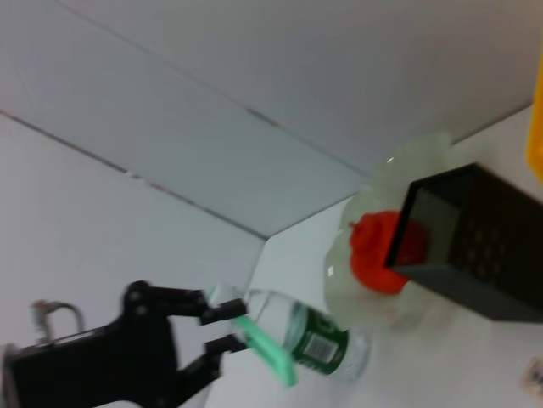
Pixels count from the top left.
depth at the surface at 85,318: 90.7 cm.
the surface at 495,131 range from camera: 52.8 cm.
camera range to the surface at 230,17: 52.2 cm.
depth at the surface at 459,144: 57.7 cm.
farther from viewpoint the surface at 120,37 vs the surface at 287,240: The surface at 287,240.
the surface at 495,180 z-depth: 34.4 cm.
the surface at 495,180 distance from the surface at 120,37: 46.5 cm.
